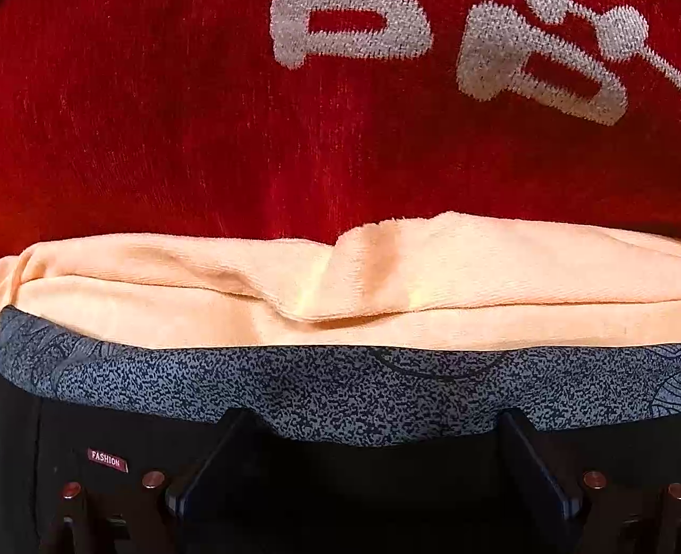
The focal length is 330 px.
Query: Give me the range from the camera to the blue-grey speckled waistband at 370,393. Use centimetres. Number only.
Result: 12.0
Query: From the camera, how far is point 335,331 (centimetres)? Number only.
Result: 12.4
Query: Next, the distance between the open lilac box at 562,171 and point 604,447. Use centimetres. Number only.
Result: Not in the image.
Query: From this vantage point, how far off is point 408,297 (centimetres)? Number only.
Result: 11.8
